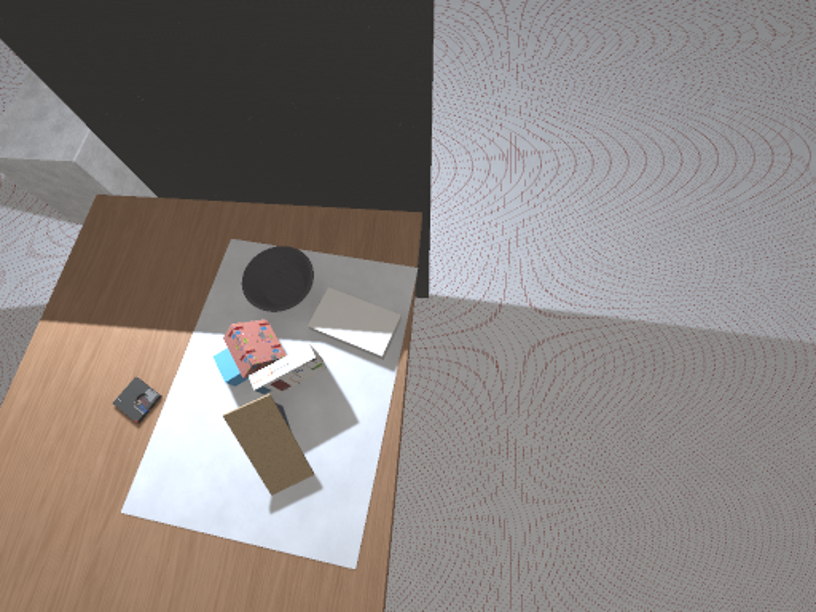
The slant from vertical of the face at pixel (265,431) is 51 degrees.
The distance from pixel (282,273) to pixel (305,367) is 23.5 cm.
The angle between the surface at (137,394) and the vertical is 84 degrees.
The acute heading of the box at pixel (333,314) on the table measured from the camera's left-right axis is 23 degrees.
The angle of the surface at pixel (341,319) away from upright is 90 degrees.
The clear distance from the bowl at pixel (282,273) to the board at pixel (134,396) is 23.6 cm.
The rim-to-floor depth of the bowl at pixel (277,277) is 3.7 cm.
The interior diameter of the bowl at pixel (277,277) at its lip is 13.5 cm.
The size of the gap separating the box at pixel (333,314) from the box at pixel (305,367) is 4.0 cm.
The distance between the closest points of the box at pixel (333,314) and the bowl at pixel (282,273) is 2.7 cm.
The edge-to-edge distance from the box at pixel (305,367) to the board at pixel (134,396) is 19.9 cm.
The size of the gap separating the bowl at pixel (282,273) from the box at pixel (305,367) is 10.1 cm.
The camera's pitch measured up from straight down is 22 degrees.
